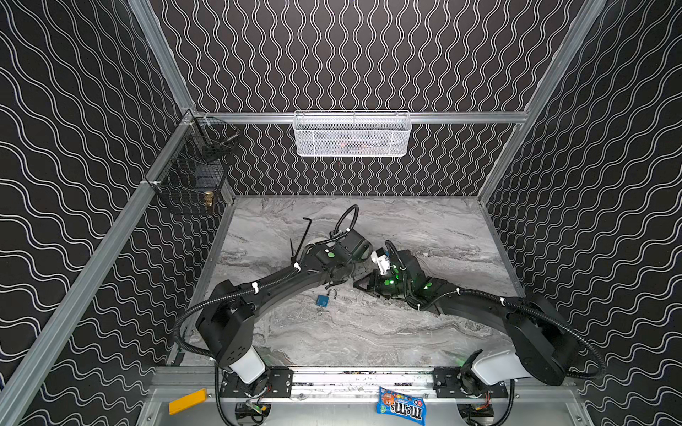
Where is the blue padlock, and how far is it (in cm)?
(321, 300), 90.8 cm
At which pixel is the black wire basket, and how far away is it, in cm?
(193, 179), 93.1 cm
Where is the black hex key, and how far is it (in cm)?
(306, 231), 110.1 cm
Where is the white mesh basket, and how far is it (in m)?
(384, 137), 0.959 m
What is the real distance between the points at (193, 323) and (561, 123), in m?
1.340
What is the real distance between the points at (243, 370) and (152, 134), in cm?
69.5
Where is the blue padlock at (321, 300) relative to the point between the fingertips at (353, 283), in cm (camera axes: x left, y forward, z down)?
10.5, 8.3, 7.7
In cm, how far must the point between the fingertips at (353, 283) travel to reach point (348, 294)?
12.1
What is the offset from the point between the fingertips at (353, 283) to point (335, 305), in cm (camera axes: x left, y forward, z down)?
5.9, 8.3, 9.3
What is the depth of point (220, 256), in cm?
102.8
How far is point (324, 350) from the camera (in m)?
0.818
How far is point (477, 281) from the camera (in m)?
0.960
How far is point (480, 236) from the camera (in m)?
1.091
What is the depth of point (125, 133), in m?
0.661
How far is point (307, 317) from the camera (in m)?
0.883
